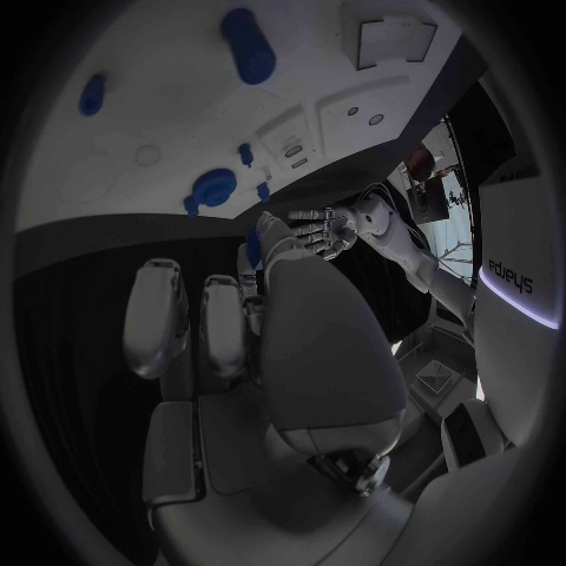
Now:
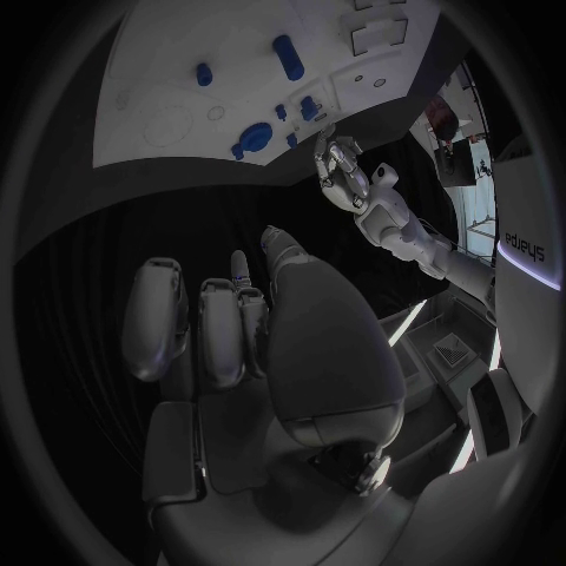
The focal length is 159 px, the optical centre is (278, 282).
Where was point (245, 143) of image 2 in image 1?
[200, 195]
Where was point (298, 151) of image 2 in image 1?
[272, 202]
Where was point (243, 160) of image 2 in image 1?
[202, 215]
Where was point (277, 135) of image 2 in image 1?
[243, 184]
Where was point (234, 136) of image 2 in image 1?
[183, 186]
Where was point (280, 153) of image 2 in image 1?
[247, 207]
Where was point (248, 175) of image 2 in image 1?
[212, 229]
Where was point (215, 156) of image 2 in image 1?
[162, 211]
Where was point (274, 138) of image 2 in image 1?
[239, 189]
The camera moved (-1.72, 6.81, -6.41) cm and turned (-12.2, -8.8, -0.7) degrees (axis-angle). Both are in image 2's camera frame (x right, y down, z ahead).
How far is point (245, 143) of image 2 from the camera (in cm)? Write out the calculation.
Same point in image 1: (200, 195)
Lens distortion: too large to triangulate
Depth ≈ 23.7 cm
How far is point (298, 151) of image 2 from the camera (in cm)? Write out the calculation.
Same point in image 1: (272, 202)
Lens distortion: too large to triangulate
Depth ≈ 40.0 cm
